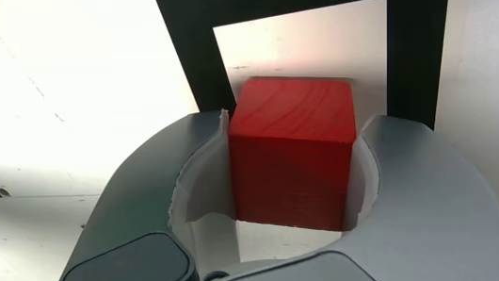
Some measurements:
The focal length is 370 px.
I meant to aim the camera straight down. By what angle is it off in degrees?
43°.
